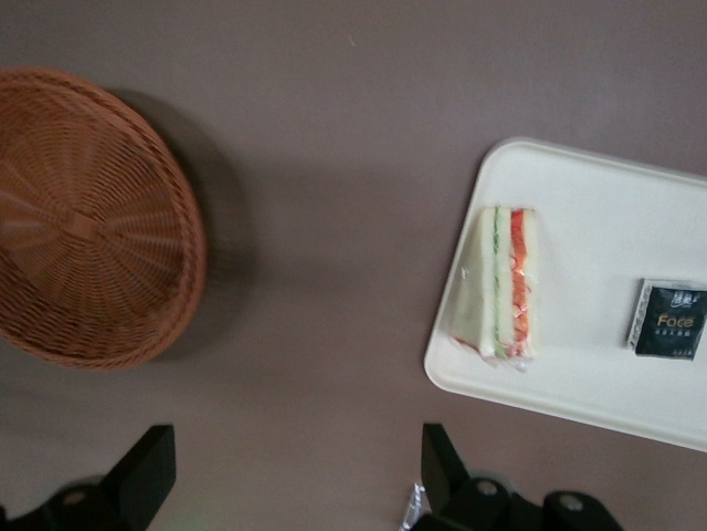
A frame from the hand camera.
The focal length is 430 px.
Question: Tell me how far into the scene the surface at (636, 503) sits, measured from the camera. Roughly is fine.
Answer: 48 cm

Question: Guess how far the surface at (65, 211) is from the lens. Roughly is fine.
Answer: 44 cm

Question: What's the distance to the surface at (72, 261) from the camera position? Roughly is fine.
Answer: 46 cm

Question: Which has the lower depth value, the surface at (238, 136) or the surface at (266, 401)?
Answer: The surface at (238, 136)

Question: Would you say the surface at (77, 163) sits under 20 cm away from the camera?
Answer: No

